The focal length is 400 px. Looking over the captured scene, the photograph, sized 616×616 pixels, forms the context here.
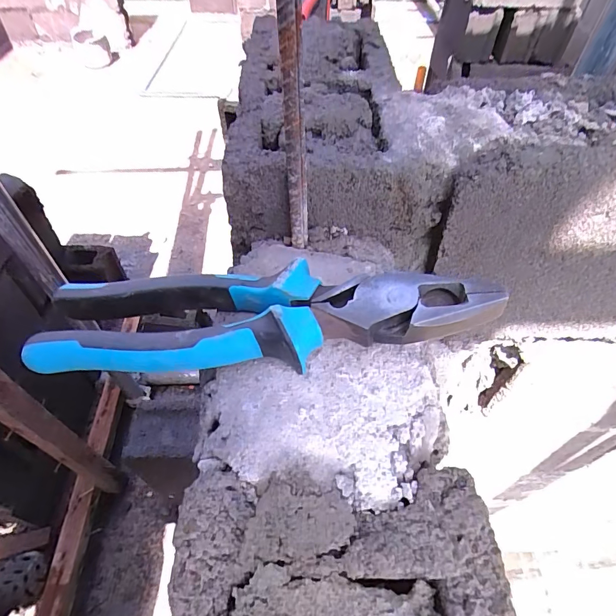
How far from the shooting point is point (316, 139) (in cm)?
24.9

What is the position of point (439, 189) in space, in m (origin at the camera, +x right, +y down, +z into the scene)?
(0.087, -0.079, 0.262)

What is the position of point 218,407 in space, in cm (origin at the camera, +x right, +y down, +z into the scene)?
(-4.1, 4.6, 18.2)

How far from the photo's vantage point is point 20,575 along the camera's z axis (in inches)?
37.06

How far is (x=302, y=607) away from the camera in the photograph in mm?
136

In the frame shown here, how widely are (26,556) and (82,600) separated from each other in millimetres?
175

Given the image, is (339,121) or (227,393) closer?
(227,393)

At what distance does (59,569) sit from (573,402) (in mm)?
1091

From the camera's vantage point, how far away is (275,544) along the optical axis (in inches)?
5.74

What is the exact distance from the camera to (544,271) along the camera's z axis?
12.00 inches

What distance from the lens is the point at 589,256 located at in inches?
11.50

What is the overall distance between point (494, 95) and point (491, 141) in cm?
5.4

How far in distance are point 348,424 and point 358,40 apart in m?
0.32

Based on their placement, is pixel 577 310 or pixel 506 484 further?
pixel 506 484

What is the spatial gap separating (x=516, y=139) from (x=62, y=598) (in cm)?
117.2

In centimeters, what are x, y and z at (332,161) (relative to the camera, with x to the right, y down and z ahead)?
(1.4, -8.5, 23.0)

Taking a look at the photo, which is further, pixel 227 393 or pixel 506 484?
pixel 506 484

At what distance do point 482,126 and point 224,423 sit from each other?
0.24 metres

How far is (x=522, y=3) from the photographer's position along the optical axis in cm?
150.3

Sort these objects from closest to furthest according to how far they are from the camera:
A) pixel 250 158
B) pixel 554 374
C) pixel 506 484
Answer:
pixel 250 158 < pixel 554 374 < pixel 506 484

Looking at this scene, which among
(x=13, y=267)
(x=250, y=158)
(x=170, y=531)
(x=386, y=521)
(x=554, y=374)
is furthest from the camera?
(x=170, y=531)

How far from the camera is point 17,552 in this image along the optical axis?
97.4cm

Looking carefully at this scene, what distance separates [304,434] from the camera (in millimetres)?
171
